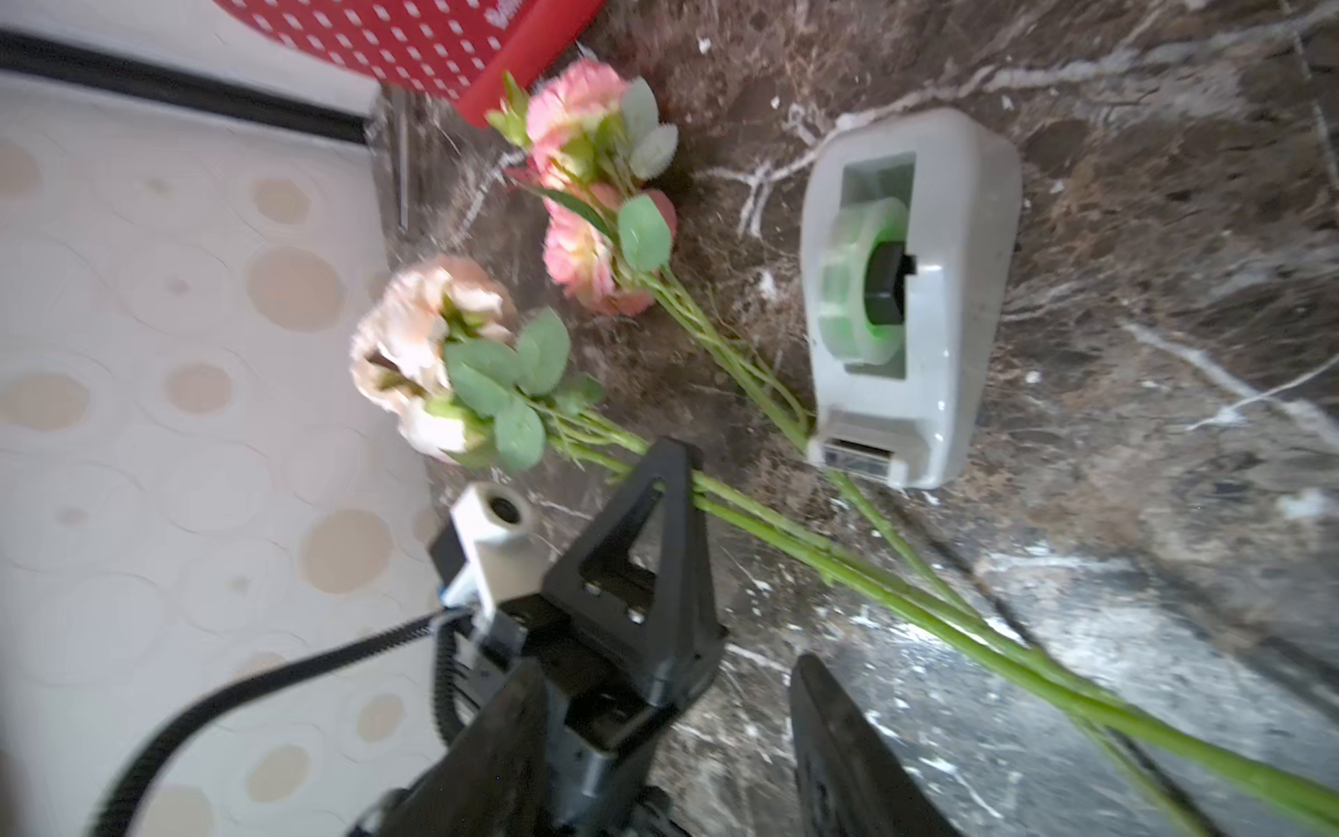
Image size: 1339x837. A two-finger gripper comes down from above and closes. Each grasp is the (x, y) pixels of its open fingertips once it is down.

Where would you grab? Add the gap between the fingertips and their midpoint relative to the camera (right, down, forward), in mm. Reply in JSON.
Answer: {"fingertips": [[794, 315], [1013, 325]], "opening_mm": 74, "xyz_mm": [79, -32, 167]}

